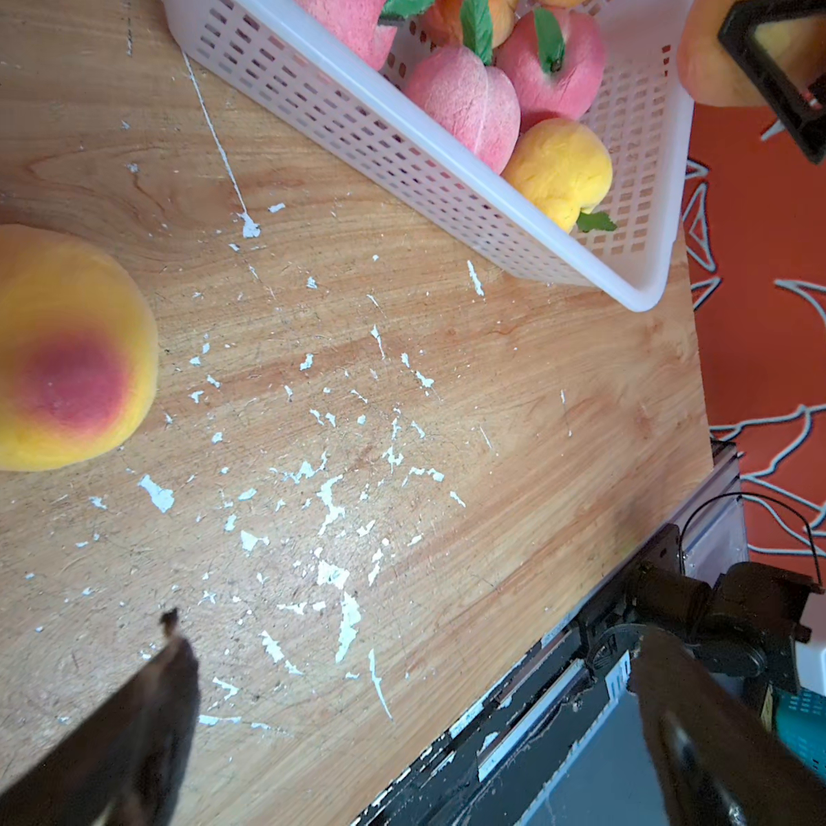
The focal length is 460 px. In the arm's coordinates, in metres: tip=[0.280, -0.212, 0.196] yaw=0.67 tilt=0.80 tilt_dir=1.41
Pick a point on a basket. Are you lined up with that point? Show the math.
Basket: at (291, 70)
Going straight down, the gripper lands at: (194, 517)
Error right in the image ≈ 0.023 m
Error up in the image ≈ 0.190 m
Image right, in the arm's axes = (cos(yaw), sin(yaw)) = (cos(0.67), sin(0.67)) = (0.784, 0.621)
Image up, in the arm's axes = (-sin(yaw), cos(yaw)) = (-0.621, 0.784)
Move = error right · image right + error up · image up = 0.023 · (0.784, 0.621) + 0.190 · (-0.621, 0.784) = (-0.100, 0.163) m
New position = tip + move = (0.280, -0.212) + (-0.100, 0.163) = (0.180, -0.049) m
Distance to move = √((-0.100)² + 0.163²) = 0.191 m
Lined up (within 0.02 m)? 0.191 ≥ 0.02, so no
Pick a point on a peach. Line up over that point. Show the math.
Peach: at (25, 314)
Going straight down, the gripper lands at: (194, 517)
Error right in the image ≈ -0.065 m
Error up in the image ≈ 0.077 m
Image right, in the arm's axes = (cos(yaw), sin(yaw)) = (cos(0.67), sin(0.67)) = (0.784, 0.621)
Image up, in the arm's axes = (-sin(yaw), cos(yaw)) = (-0.621, 0.784)
Move = error right · image right + error up · image up = -0.065 · (0.784, 0.621) + 0.077 · (-0.621, 0.784) = (-0.099, 0.020) m
New position = tip + move = (0.280, -0.212) + (-0.099, 0.020) = (0.181, -0.192) m
Distance to move = √((-0.099)² + 0.020²) = 0.101 m
Lined up already (within 0.02 m)? 0.101 ≥ 0.02, so no
